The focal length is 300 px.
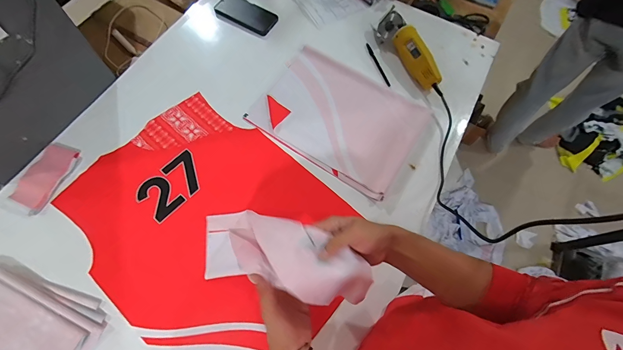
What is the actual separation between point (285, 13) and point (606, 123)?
168.3 cm

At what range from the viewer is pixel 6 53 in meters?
0.512

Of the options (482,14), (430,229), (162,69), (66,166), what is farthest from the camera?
(430,229)

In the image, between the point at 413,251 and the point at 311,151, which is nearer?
the point at 413,251

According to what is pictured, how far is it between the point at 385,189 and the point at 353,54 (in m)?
0.389

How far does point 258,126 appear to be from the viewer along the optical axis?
702 mm

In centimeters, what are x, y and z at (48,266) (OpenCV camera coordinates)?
(-50.8, 17.7, 58.7)

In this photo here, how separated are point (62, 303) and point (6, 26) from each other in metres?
0.468

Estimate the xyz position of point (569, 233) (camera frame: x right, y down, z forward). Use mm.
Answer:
(1203, 273, 1416)

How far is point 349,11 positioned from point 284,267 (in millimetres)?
761

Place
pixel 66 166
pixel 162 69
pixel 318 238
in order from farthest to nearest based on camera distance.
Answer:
pixel 162 69, pixel 66 166, pixel 318 238

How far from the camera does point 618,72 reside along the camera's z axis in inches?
40.30

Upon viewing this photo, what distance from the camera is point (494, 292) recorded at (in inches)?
16.47

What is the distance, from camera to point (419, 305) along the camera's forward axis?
0.482 meters

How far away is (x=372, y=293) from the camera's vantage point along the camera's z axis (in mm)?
594

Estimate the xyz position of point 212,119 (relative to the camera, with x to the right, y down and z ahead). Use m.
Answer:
(-0.230, -0.129, 0.705)

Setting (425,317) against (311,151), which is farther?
(311,151)

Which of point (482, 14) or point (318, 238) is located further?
point (482, 14)

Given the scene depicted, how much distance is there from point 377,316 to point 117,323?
46.2 centimetres

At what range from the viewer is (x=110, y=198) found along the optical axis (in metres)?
0.612

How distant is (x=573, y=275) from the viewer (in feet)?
4.188

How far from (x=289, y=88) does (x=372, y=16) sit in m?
0.349

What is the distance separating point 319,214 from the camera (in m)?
0.641
